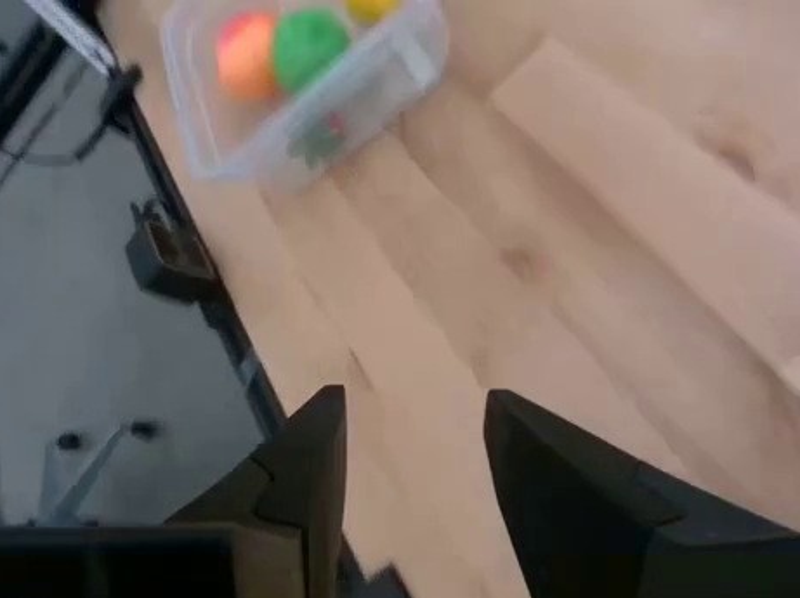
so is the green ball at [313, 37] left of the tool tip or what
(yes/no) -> yes
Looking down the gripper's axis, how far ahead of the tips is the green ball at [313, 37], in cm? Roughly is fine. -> 27
